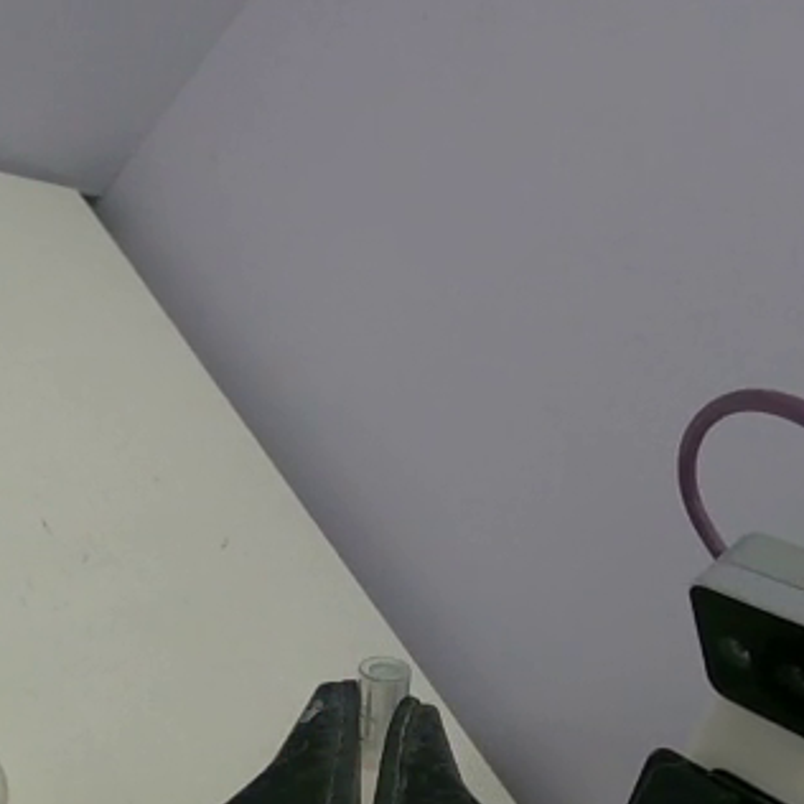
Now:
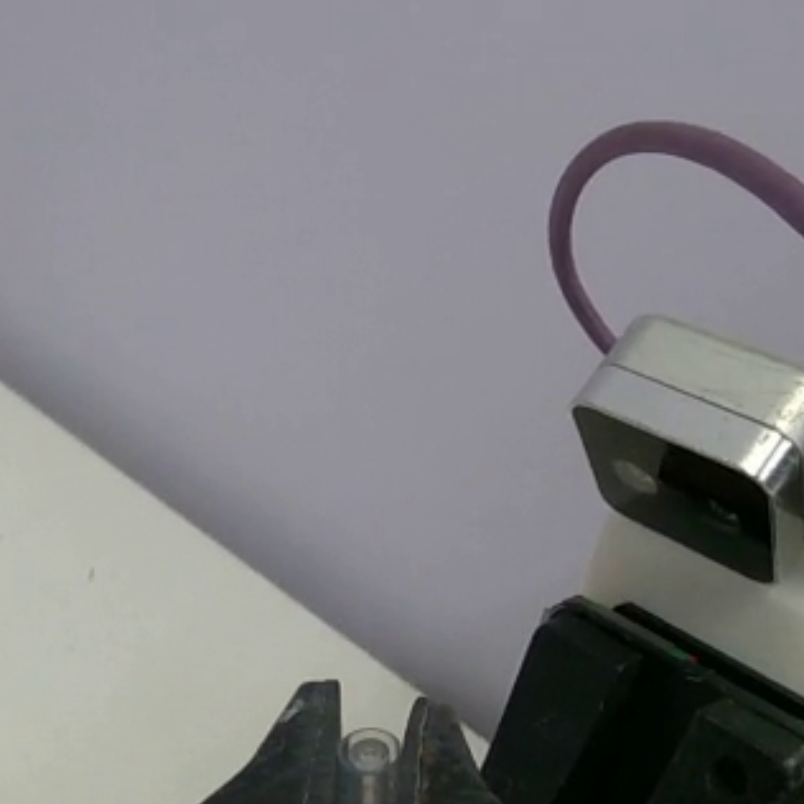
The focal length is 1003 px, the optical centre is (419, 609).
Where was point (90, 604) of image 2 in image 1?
[217, 570]
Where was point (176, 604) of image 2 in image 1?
[292, 600]
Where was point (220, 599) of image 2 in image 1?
[330, 610]
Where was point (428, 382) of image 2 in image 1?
[595, 472]
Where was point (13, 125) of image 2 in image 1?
[287, 126]
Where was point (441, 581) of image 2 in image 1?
[541, 665]
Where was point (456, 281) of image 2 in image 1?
[655, 385]
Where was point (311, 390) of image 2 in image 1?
[479, 445]
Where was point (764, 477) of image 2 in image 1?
moved
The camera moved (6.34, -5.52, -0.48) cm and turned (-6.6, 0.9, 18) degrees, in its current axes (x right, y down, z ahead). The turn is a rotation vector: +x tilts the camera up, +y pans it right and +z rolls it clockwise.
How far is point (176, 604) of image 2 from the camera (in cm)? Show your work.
In image 1: (292, 600)
Lens distortion: small
Without the rotation = (292, 600) rotated by (6.6, -0.9, -18) degrees = (261, 528)
Disparity in x = 261 - 176 = 85 px
Pixels from centre = 261 - 419 = -158 px
Depth = (focal length * move right - pixels from centre * move ahead) / disparity = (1003 * 6.34 - (-158) * (-0.48)) / 85 = (6359.02 - 75.84) / 85 = 6283.18 / 85 = 73.9 cm
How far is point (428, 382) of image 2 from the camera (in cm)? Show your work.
In image 1: (595, 472)
Lens distortion: small
Without the rotation = (595, 472) rotated by (6.6, -0.9, -18) degrees = (513, 307)
Disparity in x = 513 - 428 = 85 px
Pixels from centre = 513 - 419 = 94 px
Depth = (focal length * move right - pixels from centre * move ahead) / disparity = (1003 * 6.34 - 94 * (-0.48)) / 85 = (6359.02 - (-45.12)) / 85 = 6404.14 / 85 = 75.3 cm
